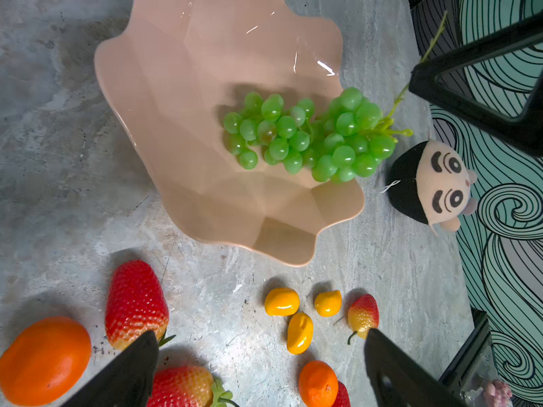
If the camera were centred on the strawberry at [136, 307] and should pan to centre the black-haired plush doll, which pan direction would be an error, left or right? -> left
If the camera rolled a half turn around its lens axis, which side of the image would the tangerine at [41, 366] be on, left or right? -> right
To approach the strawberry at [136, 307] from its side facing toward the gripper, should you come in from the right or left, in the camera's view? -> right
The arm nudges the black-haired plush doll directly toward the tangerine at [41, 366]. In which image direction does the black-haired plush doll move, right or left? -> left
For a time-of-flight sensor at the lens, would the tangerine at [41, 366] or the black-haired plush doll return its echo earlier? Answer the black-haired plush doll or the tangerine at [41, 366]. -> the tangerine
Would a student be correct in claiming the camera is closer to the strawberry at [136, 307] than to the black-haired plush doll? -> yes
